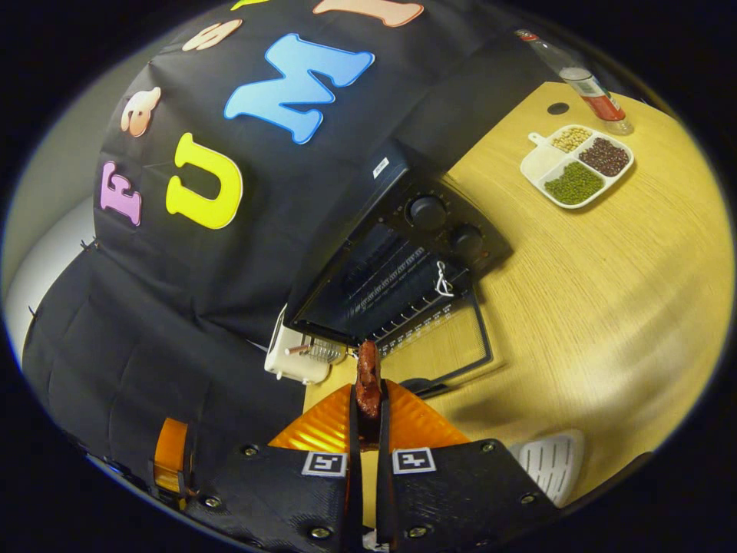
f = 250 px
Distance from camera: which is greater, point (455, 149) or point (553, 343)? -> point (455, 149)
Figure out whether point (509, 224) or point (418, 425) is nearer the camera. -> point (418, 425)
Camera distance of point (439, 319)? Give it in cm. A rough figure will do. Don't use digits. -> thirty-one centimetres
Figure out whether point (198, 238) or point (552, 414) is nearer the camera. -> point (552, 414)
